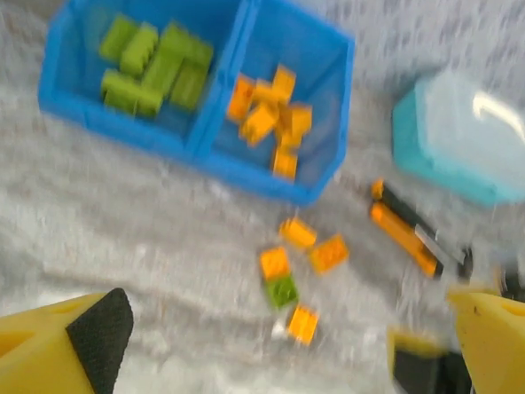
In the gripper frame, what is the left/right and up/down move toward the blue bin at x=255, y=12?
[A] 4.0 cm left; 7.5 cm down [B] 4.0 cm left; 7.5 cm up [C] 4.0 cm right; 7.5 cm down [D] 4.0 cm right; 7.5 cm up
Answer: B
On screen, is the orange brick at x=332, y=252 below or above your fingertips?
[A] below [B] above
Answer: B
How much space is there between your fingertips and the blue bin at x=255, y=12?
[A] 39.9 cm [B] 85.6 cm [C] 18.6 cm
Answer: A
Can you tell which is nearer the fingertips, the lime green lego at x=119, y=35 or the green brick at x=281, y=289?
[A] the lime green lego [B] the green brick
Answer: B
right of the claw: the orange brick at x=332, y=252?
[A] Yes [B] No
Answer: A
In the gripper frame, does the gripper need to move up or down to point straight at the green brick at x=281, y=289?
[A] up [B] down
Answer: B
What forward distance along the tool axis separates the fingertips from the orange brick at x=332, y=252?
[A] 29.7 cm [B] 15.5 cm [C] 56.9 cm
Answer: A
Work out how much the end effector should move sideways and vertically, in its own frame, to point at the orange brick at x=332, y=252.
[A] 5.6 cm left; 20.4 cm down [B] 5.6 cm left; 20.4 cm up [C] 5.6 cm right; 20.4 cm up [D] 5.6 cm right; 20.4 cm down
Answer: D
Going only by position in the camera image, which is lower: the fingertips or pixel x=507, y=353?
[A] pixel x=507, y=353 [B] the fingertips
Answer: A
